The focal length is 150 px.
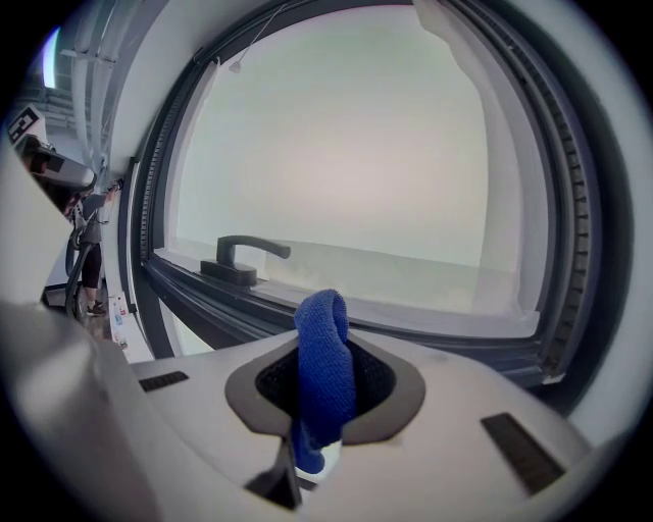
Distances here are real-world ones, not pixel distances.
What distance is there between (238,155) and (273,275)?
0.22 meters

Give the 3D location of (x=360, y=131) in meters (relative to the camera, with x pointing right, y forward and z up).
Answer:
(0.037, 0.149, 0.147)

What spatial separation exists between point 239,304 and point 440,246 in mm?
221

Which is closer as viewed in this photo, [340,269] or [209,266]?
[340,269]

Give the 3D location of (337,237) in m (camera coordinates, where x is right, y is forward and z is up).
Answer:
(0.009, 0.170, 0.022)

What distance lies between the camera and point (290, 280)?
0.649ft

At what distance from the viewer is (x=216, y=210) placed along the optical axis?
0.800 feet

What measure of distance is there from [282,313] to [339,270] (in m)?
0.08

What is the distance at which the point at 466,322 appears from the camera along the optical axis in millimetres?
110

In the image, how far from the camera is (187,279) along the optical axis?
19.6 centimetres

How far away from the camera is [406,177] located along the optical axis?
13.9 centimetres

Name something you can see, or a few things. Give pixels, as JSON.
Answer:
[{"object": "black-and-white tag", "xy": [22, 123]}]

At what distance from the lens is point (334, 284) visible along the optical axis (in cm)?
17.7

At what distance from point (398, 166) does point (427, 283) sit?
4.97 inches

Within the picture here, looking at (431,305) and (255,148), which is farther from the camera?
(255,148)

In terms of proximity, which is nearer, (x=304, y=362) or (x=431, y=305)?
(x=304, y=362)

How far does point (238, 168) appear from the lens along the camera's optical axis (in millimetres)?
218

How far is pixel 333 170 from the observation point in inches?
6.49
